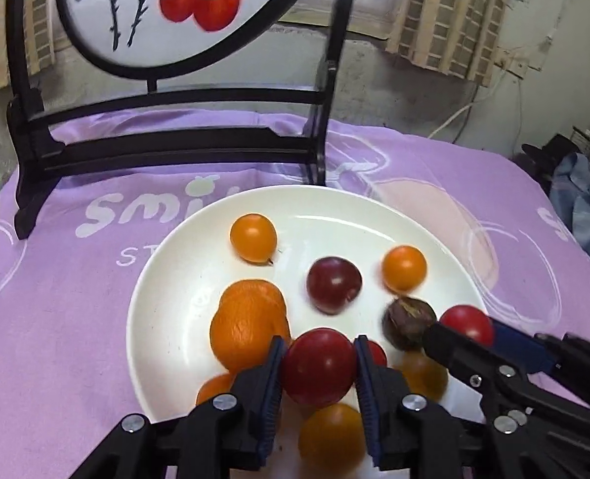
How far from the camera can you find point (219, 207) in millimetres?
247

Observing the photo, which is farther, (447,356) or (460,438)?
(447,356)

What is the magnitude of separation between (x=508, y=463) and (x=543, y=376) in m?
0.235

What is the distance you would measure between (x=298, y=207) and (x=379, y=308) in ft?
0.369

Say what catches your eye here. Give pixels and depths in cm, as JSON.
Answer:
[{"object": "white plate", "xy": [166, 292], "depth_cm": 19.8}, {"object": "red tomato", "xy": [317, 366], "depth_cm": 9.6}]

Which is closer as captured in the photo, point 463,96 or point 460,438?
point 460,438

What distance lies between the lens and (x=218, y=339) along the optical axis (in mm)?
138

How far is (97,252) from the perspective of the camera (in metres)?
0.233

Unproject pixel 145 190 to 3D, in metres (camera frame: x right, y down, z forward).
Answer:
(-0.161, -0.056, 0.296)

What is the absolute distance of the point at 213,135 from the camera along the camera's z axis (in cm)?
29.9

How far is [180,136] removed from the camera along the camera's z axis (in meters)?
0.294

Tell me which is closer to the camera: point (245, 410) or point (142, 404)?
point (245, 410)

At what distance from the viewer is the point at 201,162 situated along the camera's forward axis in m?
0.309

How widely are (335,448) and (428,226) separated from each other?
0.800 ft

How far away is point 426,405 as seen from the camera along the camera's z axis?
0.222ft

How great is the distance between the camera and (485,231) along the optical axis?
30.7 cm

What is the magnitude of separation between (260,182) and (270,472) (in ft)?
0.888

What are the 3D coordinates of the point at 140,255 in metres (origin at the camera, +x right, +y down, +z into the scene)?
(-0.132, 0.010, 0.235)
